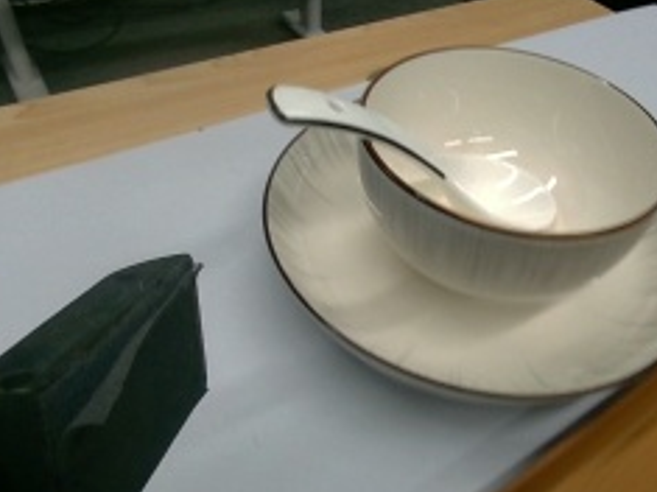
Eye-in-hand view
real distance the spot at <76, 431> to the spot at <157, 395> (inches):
0.6
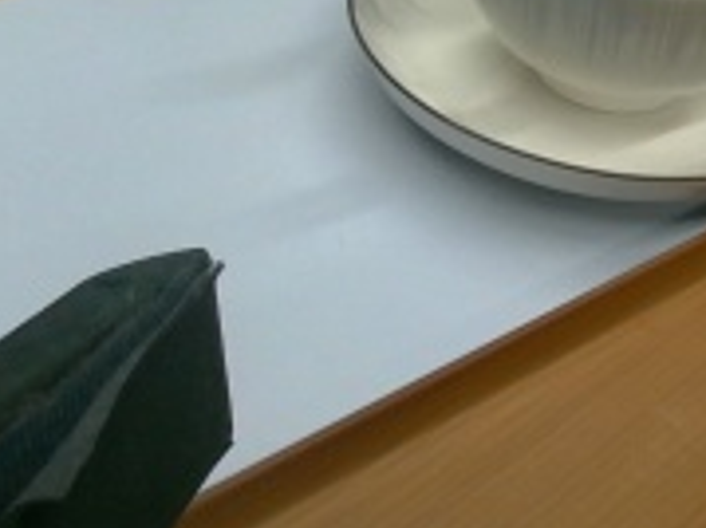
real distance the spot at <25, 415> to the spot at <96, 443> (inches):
0.3
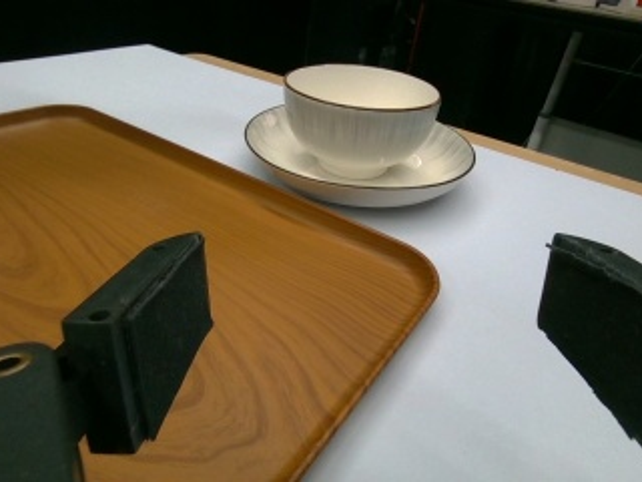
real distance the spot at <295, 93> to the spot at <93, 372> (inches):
9.9
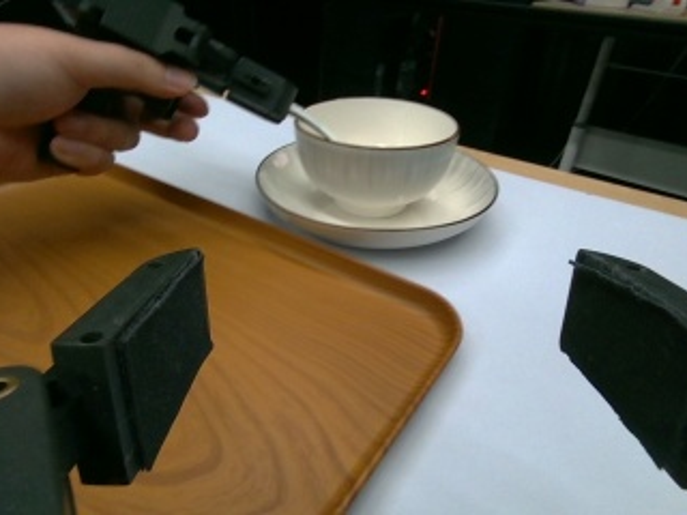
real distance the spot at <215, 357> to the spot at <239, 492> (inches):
2.8
